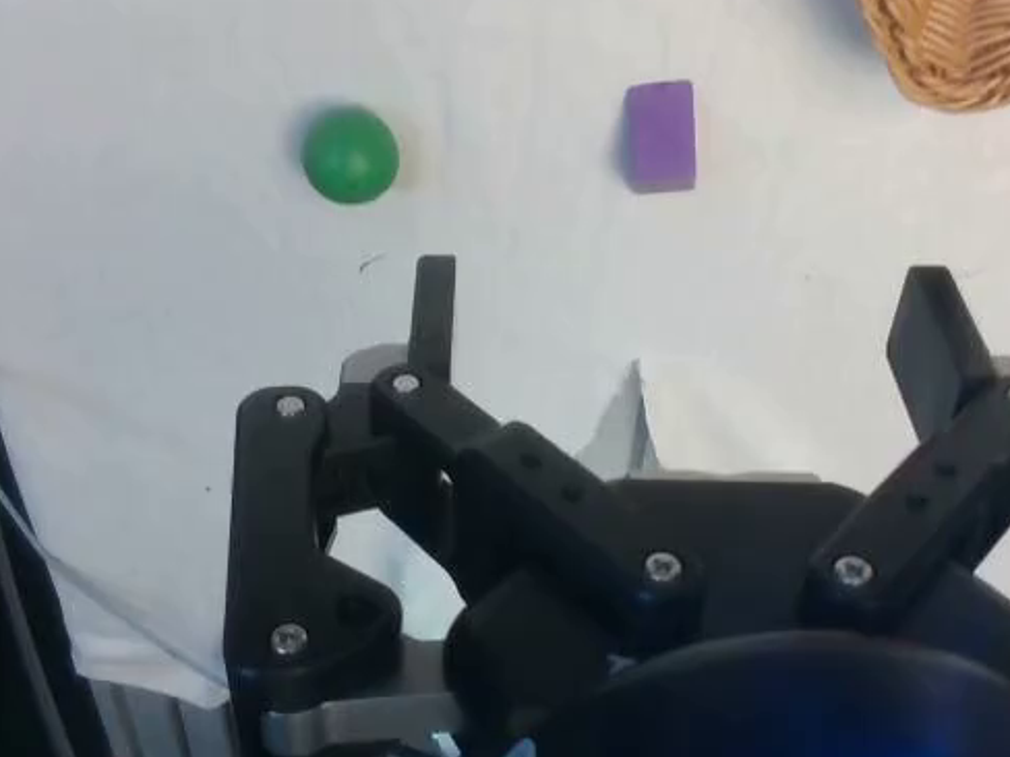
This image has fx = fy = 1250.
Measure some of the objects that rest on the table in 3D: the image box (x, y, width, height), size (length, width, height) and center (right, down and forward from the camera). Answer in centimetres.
- green ball: [302, 105, 97, 100]; [3.9, 3.4, 4.0]; [-6.9, -10.4, 58.0] cm
- purple block: [625, 81, 72, 111]; [4.8, 3.0, 3.0]; [7.0, -10.4, 57.7] cm

